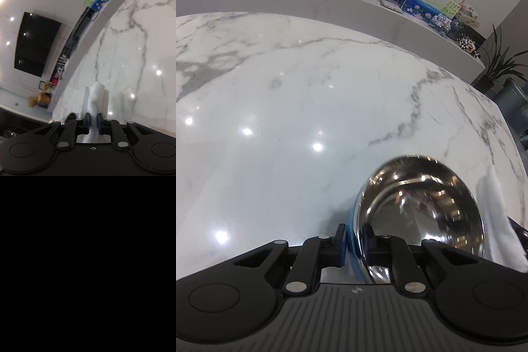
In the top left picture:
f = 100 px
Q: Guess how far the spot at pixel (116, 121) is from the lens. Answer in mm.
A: The depth is 94mm.
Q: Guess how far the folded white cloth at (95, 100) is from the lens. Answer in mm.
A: The depth is 141mm.
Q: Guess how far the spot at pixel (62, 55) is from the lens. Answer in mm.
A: The depth is 1685mm.
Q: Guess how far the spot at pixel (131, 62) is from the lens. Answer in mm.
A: The depth is 201mm.
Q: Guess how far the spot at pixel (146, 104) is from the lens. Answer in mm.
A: The depth is 140mm.
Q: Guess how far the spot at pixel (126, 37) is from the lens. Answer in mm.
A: The depth is 241mm.
